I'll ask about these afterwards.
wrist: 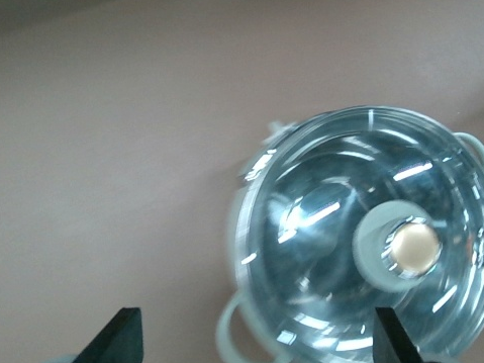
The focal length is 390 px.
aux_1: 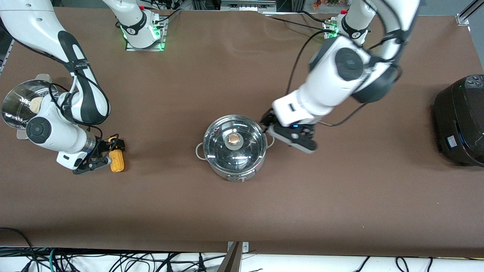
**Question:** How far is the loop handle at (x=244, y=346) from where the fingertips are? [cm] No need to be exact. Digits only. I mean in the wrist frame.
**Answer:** 31

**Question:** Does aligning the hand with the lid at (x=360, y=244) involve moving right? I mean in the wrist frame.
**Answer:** yes

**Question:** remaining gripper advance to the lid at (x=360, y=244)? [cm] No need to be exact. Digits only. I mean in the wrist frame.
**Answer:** 14

